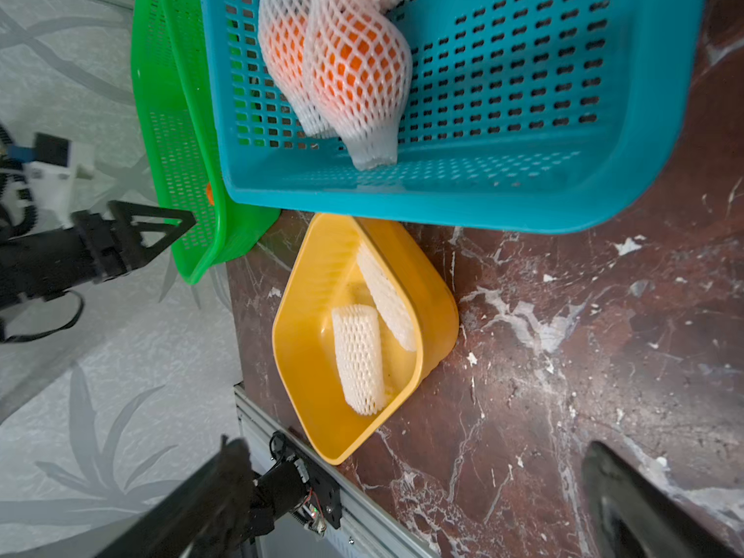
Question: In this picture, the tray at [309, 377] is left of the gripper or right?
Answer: left

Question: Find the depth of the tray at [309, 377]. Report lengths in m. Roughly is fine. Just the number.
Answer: 0.40

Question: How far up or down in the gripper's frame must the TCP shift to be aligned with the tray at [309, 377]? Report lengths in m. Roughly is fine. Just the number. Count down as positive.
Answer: 0.20

